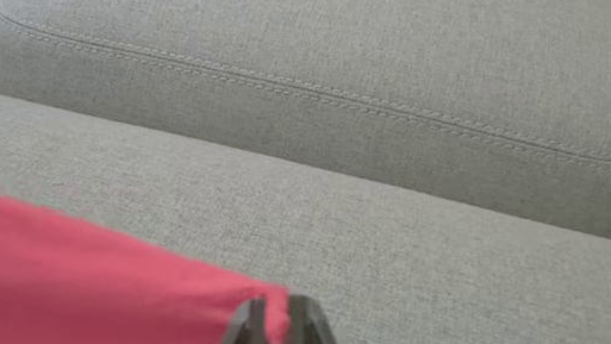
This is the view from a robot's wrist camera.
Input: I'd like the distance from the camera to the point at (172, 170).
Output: The camera is 266 mm from the point at (172, 170).
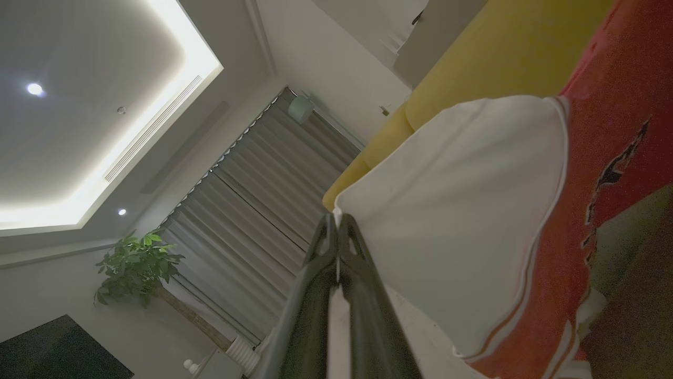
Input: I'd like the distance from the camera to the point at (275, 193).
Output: The camera is 3497 mm from the point at (275, 193).
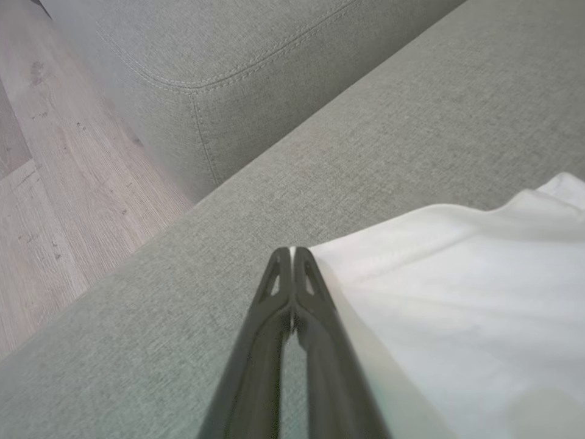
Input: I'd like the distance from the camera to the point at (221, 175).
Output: The camera is 316 mm from the point at (221, 175).
